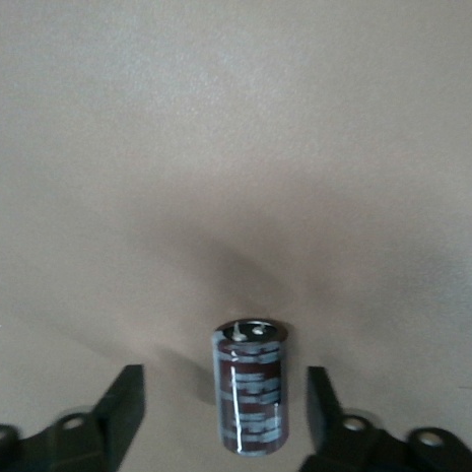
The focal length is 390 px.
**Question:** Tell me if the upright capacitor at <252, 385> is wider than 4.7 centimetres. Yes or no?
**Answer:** No.

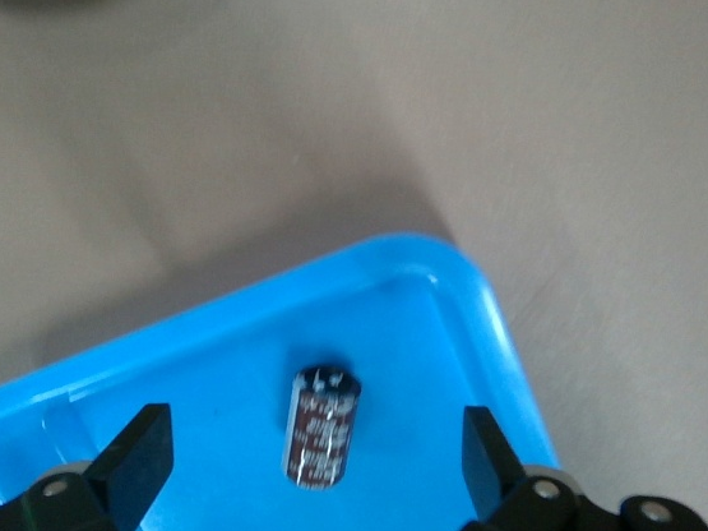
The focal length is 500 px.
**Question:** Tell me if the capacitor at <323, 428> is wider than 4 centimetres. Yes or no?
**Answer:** No.

